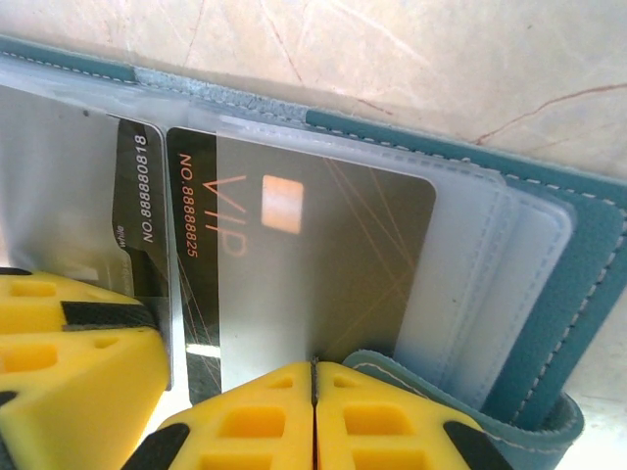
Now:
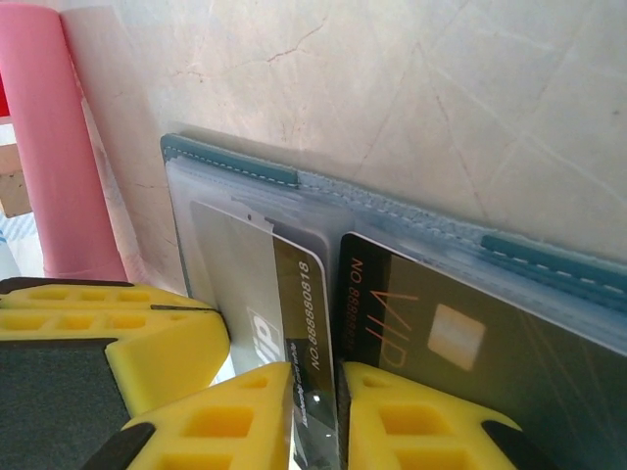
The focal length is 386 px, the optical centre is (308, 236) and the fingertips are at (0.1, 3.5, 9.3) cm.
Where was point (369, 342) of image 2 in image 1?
[211, 240]
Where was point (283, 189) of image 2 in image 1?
[120, 86]
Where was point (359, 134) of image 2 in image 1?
[182, 20]
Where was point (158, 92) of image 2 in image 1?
out of view
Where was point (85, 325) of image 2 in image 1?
out of view
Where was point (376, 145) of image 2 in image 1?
[199, 29]
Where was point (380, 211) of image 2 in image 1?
[218, 102]
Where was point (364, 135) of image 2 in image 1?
[187, 20]
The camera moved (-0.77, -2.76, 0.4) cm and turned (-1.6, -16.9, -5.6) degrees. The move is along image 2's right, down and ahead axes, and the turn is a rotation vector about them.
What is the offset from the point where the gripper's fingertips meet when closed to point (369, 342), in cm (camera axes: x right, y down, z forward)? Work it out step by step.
Same point in image 1: (211, 240)
Lens distortion: small
Without the rotation = (211, 240) rotated by (1.6, 16.9, 5.6) degrees = (327, 225)
Disparity in y = 225 - 342 = -117 px
Pixels from centre = 225 - 236 = -11 px
Depth = (focal length · move down - pixels from centre · move ahead) / disparity = (386 · (-2.76) - (-11) · 0.4) / (-117) = (-1065.36 - (-4.4)) / (-117) = -1060.96 / (-117) = 9.1 cm
Right of the camera = (x - centre x) · depth / focal length = (369 - 308) · 9.1 / 386 = 1.4 cm
Down from the camera = (y - centre y) · depth / focal length = (342 - 236) · 9.1 / 386 = 2.5 cm
Offset = (right, down, depth) - fingertips = (1.4, 2.5, 9.1) - (0.1, 3.5, 9.3) = (1.3, -1.0, -0.2) cm
Between the fingers? yes
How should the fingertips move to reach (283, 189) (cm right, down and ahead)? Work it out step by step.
Same point in image 1: (120, 86)
Lens distortion: small
Without the rotation = (120, 86) rotated by (1.6, 16.9, 5.6) degrees = (259, 76)
Disparity in y = 76 - 189 = -113 px
Pixels from centre = 76 - 236 = -160 px
Depth = (focal length · move down - pixels from centre · move ahead) / disparity = (386 · (-2.76) - (-160) · 0.4) / (-113) = (-1065.36 - (-64)) / (-113) = -1001.36 / (-113) = 8.9 cm
Right of the camera = (x - centre x) · depth / focal length = (283 - 308) · 8.9 / 386 = -0.6 cm
Down from the camera = (y - centre y) · depth / focal length = (189 - 236) · 8.9 / 386 = -1.1 cm
Offset = (right, down, depth) - fingertips = (-0.6, -1.1, 8.9) - (0.1, 3.5, 9.3) = (-0.7, -4.6, -0.4) cm
Between the fingers? no
